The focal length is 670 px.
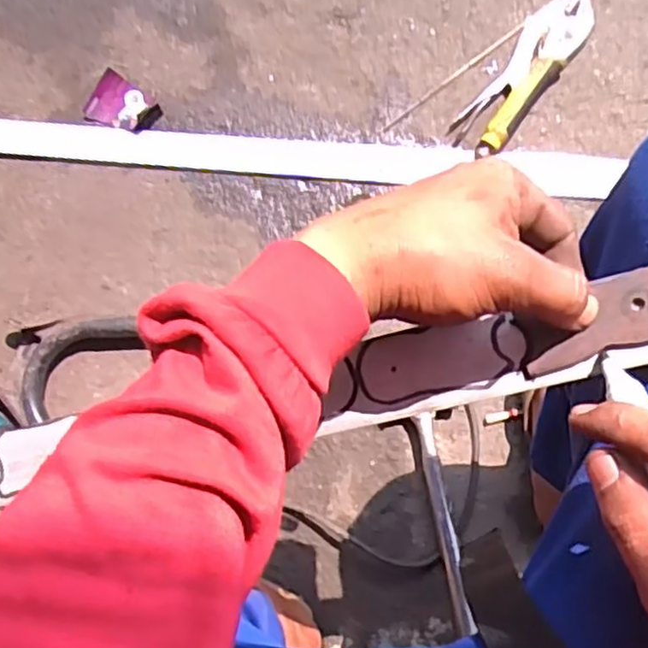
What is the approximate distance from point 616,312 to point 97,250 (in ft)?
1.934

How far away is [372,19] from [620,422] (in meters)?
0.629

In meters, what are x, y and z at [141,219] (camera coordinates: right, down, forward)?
(-0.197, -0.113, 0.734)

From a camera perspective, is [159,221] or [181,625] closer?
[181,625]

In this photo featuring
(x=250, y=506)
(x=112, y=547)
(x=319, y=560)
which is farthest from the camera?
(x=319, y=560)

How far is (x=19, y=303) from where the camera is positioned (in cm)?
72.9

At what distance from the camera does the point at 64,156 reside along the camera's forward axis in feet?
2.392

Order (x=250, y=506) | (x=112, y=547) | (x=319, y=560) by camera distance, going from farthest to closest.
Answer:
(x=319, y=560)
(x=250, y=506)
(x=112, y=547)

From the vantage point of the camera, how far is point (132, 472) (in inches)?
8.44

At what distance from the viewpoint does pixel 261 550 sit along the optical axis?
0.781 feet

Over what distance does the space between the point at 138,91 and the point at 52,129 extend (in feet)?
0.329

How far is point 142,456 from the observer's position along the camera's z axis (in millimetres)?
218

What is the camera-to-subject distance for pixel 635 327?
277 millimetres

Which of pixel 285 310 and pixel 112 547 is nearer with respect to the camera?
pixel 112 547

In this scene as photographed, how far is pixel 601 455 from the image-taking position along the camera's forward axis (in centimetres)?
24.9

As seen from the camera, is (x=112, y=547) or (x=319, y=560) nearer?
(x=112, y=547)

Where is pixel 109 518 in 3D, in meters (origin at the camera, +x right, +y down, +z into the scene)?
(-0.066, 0.060, 0.207)

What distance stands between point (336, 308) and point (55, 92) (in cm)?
63.6

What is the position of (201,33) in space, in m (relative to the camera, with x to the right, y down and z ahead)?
(-0.133, -0.315, 0.745)

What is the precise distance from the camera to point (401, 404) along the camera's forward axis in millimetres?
311

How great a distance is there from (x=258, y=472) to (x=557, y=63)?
0.643 m

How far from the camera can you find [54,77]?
74.7 cm

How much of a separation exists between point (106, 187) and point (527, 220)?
56.8cm
